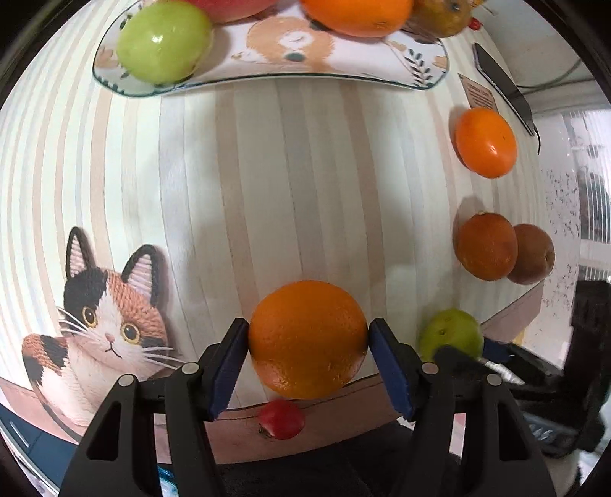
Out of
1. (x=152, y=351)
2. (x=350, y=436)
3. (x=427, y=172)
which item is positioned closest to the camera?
(x=152, y=351)

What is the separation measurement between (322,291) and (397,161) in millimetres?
109

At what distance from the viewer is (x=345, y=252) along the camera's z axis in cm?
14.4

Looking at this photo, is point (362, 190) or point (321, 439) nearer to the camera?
point (362, 190)

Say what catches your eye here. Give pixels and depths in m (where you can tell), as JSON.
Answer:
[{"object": "green fruit", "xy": [452, 335], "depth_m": 0.137}, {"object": "persimmon", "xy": [486, 142], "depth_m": 0.122}, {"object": "green apple", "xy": [164, 41]}, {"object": "plate", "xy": [267, 75], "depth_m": 0.094}, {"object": "dark orange fruit", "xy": [486, 246], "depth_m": 0.130}, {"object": "brown apple", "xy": [532, 254]}]

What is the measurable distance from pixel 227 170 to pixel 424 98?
0.170 meters

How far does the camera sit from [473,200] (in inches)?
6.63

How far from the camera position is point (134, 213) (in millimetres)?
111

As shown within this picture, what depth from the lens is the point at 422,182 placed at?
0.498 feet

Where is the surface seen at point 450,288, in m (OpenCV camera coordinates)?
(0.122, 0.024, 0.172)

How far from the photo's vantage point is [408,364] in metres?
0.072

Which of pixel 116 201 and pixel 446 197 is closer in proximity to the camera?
pixel 116 201

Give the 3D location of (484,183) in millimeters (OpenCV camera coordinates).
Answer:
(173, -75, 171)

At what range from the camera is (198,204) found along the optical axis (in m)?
0.120

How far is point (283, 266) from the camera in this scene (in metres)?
0.137

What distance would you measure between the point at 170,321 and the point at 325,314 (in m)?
0.099

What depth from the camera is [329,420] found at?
16.2cm

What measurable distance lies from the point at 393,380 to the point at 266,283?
0.291 ft
